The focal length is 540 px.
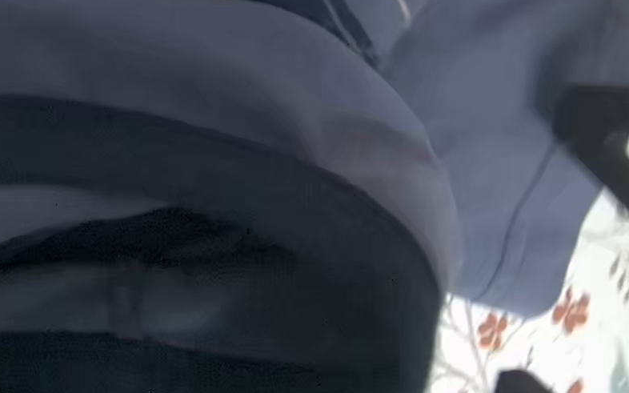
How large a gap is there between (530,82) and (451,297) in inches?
2.83

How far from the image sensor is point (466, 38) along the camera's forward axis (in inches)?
6.34

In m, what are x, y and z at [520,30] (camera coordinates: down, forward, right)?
(-0.048, 0.165, 0.061)

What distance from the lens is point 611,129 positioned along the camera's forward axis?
0.15 metres

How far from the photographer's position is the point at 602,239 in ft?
0.73

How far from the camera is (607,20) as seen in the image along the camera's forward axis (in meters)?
0.17

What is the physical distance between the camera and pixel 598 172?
159mm

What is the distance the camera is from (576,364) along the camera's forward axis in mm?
226

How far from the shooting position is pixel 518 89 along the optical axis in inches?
6.72

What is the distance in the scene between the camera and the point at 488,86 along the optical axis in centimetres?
16.8

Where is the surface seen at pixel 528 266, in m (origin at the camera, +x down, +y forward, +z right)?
(0.019, 0.187, 0.067)

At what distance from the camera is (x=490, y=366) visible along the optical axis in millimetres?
209

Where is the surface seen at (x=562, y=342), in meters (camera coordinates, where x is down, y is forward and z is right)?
(0.047, 0.221, 0.089)

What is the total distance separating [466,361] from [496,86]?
3.57 inches
